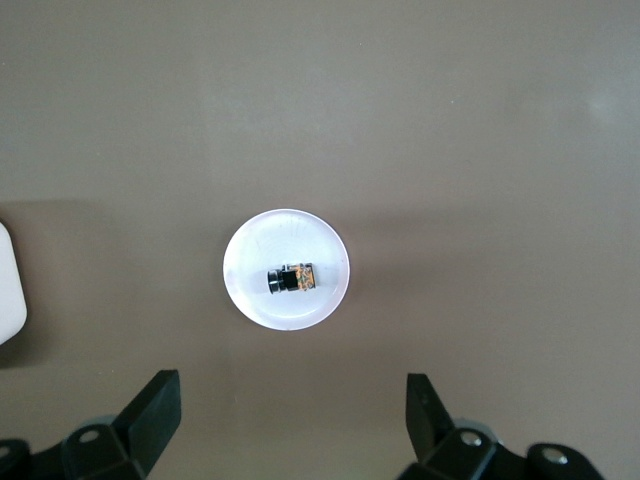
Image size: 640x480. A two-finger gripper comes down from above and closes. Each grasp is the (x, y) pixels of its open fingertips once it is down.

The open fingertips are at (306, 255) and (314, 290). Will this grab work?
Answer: Yes

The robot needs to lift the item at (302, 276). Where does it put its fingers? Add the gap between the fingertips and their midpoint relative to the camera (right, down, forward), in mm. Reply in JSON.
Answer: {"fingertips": [[289, 258], [294, 292]], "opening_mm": 53, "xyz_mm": [-46, 50, 579]}

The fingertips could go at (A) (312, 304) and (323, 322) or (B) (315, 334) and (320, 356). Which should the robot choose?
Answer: A

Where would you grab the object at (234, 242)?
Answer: [[220, 251], [243, 257]]

